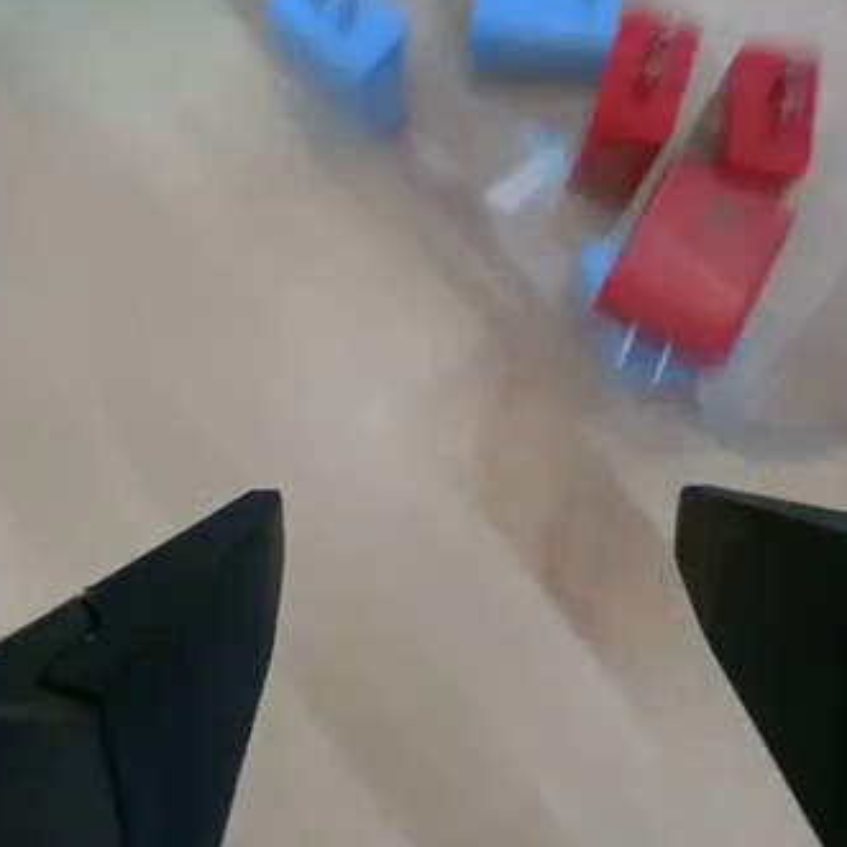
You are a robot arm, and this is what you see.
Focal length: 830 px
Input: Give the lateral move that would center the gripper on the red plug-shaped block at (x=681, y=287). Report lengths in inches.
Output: 3.0in right, roughly.
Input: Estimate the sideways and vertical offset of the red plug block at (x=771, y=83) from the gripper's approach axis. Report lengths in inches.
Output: It's 4.3in right and 2.1in up in the gripper's frame.
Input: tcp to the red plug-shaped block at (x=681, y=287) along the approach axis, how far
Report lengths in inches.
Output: Looks like 6.5in.
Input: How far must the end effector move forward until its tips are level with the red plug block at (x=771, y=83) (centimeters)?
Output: 19.8cm more.
